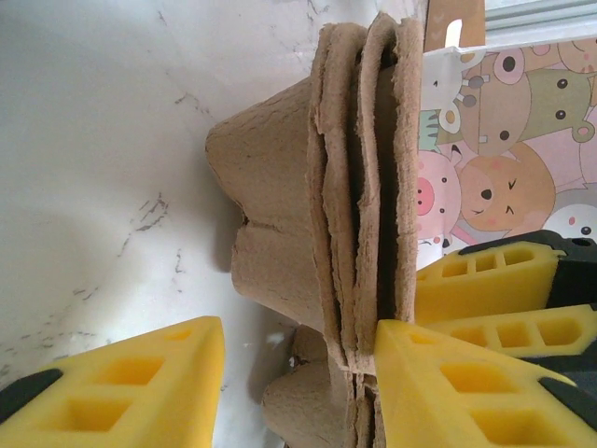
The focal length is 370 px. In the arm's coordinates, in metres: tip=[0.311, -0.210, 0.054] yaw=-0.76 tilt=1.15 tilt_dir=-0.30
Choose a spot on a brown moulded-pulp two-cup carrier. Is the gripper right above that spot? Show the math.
Brown moulded-pulp two-cup carrier: pixel (315, 162)
Going straight down, the gripper lands at: (300, 336)
Offset right in the picture ≈ -0.011 m (as if seen from straight overhead; perspective puts the point's pixel right of the landing spot)
Offset up in the picture ≈ 0.043 m
Picture right, in the arm's axes = (cos(yaw), sin(yaw)) = (cos(-0.76), sin(-0.76)) = (0.725, -0.689)
Picture up, in the arm's axes = (-sin(yaw), cos(yaw)) = (0.689, 0.725)
Move = offset right × picture right + offset up × picture up = -0.011 × (0.725, -0.689) + 0.043 × (0.689, 0.725) = (0.022, 0.039) m
New position = tip + move = (0.311, -0.210) + (0.022, 0.039) = (0.333, -0.171) m
Length of the move = √(0.022² + 0.039²) = 0.045 m
Lined up (within 0.02 m)? 0.045 ≥ 0.02, so no
